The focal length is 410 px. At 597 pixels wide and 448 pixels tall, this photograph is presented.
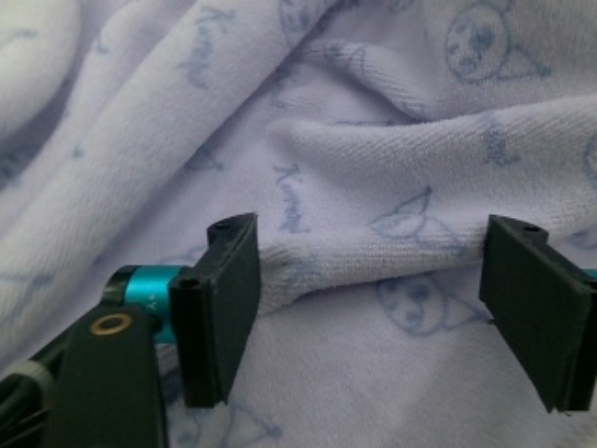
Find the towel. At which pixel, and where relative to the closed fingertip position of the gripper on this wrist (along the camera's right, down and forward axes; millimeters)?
(375, 252), offset (2, 2, -1)

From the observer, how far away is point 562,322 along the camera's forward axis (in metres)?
0.068

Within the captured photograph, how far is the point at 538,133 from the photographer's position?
4.15 inches

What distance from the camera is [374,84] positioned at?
0.154m

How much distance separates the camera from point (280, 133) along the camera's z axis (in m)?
0.149

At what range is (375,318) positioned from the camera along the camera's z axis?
0.400 feet

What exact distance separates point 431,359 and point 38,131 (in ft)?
0.536

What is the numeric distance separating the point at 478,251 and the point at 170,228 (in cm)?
10.1

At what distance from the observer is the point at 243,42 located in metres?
0.151

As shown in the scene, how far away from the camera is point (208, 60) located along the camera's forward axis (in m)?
0.148

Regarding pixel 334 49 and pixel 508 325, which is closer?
pixel 508 325

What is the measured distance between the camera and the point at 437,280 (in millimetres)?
124

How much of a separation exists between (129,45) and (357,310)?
0.439 feet

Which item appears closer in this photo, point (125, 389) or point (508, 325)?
point (125, 389)

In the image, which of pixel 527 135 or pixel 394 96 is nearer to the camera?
pixel 527 135

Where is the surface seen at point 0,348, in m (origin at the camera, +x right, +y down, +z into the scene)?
(-0.078, 0.033, 0.113)

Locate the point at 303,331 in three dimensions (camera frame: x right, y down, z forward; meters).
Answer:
(0.002, 0.032, 0.121)

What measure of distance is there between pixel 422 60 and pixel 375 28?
0.026 meters
